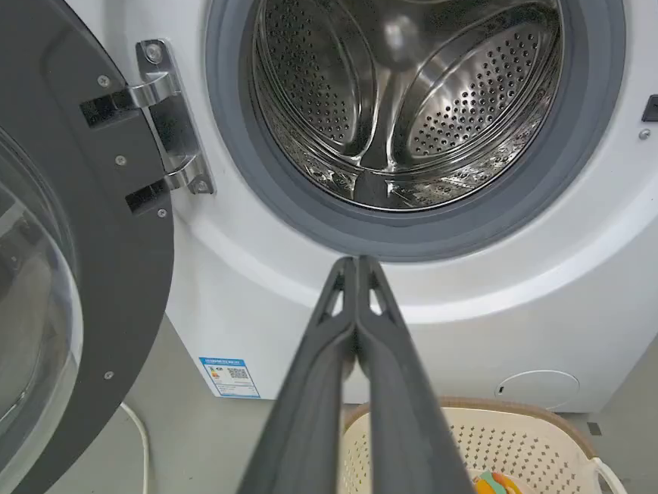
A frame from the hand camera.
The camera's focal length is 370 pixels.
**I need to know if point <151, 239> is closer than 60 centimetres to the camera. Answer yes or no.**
Yes

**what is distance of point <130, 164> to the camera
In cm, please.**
30.7 centimetres

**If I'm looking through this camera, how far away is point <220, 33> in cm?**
29.6 centimetres

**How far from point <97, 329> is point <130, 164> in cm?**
14.2 centimetres

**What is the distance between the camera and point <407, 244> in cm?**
39.6 centimetres

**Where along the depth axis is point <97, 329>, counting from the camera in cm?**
32.5 centimetres

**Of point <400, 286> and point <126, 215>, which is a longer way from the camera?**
Point <400, 286>

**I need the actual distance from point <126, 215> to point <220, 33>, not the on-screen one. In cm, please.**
16.5 centimetres

